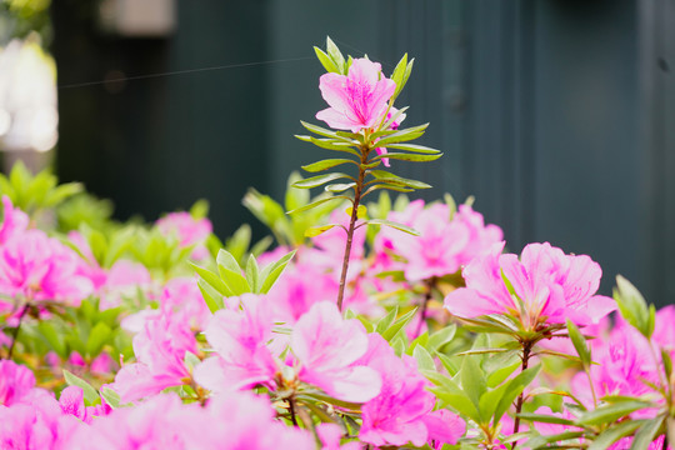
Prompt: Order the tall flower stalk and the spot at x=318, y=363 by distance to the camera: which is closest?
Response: The spot at x=318, y=363.

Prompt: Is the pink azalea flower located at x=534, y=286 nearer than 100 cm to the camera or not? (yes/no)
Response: Yes.

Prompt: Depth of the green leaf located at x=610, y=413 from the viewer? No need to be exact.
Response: 71 cm.

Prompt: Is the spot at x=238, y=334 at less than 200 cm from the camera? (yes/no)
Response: Yes.

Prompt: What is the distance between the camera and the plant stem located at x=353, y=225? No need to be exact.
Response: 84 cm.

